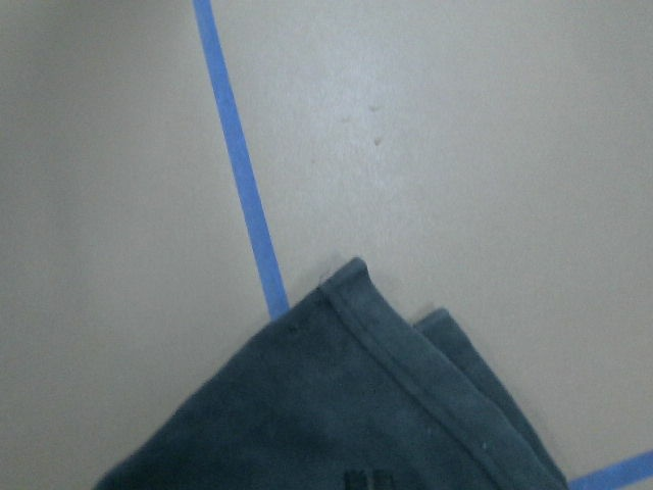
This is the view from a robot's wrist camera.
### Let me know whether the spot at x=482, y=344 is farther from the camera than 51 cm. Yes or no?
no

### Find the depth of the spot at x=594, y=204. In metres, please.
0.259

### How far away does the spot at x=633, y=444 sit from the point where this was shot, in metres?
0.219

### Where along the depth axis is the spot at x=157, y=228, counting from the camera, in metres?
0.234

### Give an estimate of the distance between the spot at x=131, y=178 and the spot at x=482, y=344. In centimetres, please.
19.4

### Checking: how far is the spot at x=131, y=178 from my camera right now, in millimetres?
241

